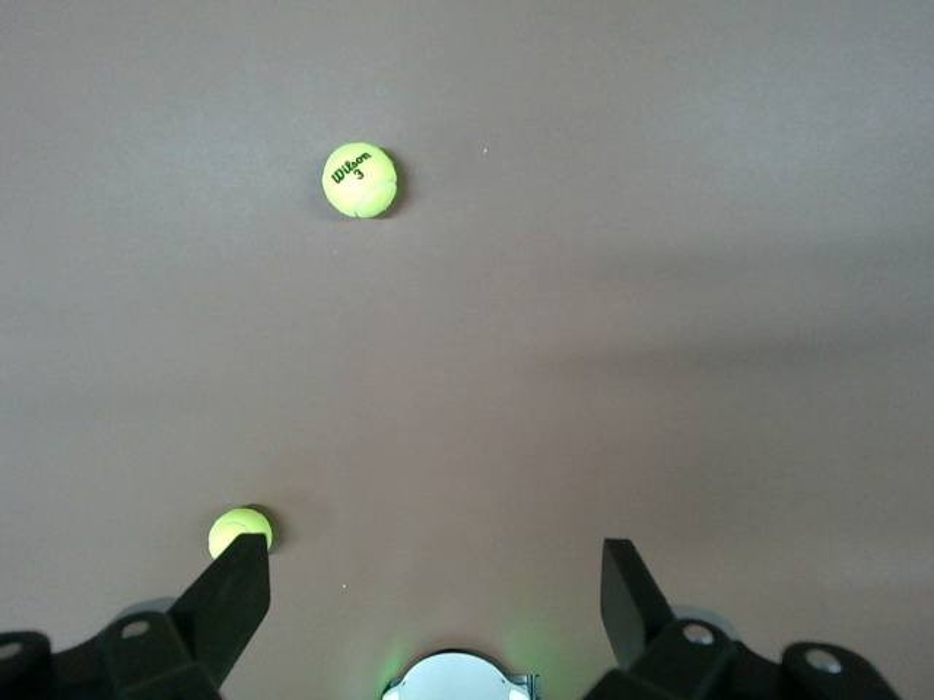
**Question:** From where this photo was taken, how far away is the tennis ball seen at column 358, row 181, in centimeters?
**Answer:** 50.9 centimeters.

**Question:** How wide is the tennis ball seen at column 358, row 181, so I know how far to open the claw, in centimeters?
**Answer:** 6.6 centimeters.

